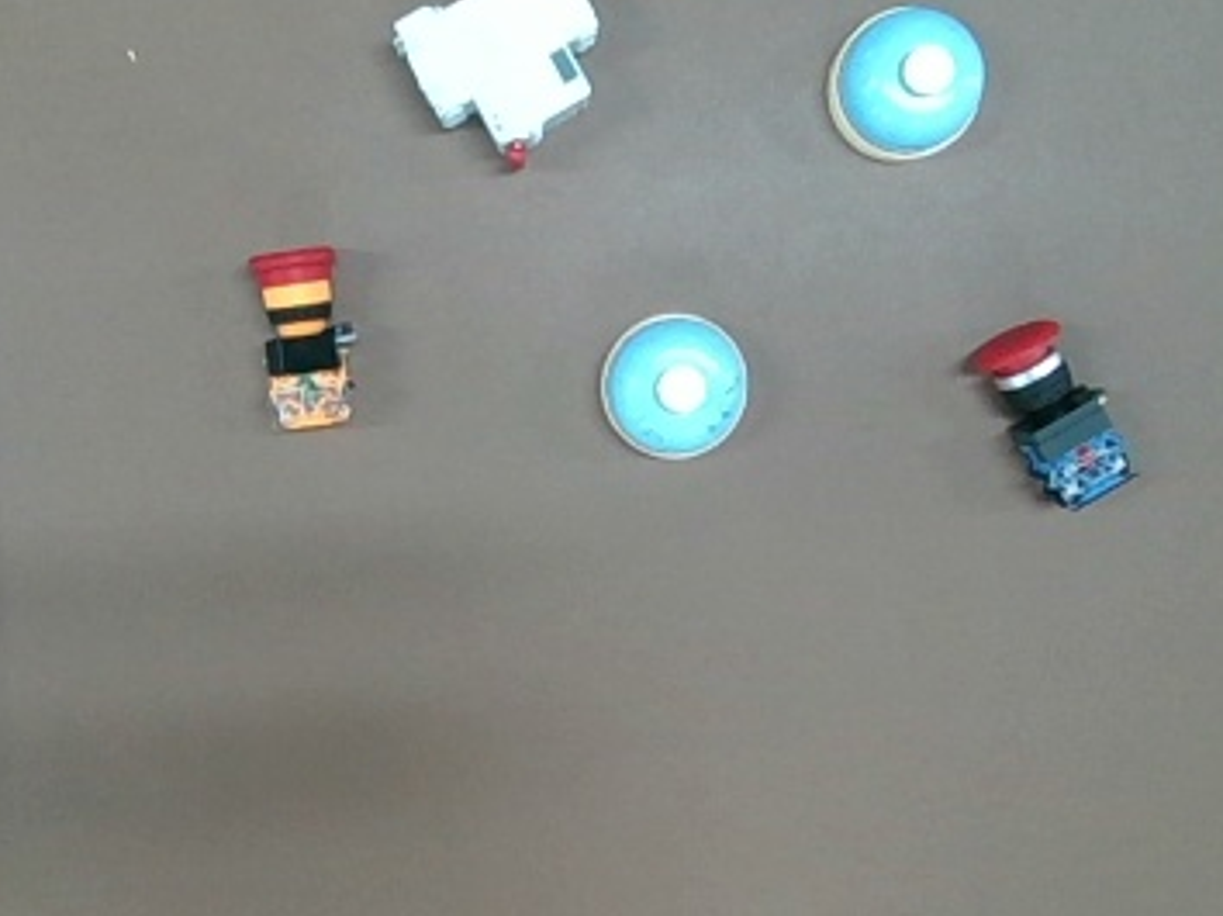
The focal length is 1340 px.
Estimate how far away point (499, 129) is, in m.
0.560
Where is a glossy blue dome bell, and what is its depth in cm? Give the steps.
Pixel: (910, 70)
Endpoints: (830, 84), (982, 84)
Size in pixels = 982 - 830 = 152 px
True size ≈ 6.1 cm
Distance from the camera = focal length × true size / size in pixels = 1340 × 6.1 / 152 = 53.8 cm
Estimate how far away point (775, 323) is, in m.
0.595
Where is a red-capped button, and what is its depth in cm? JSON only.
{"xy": [1031, 340], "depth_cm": 56.6}
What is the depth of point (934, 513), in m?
0.601
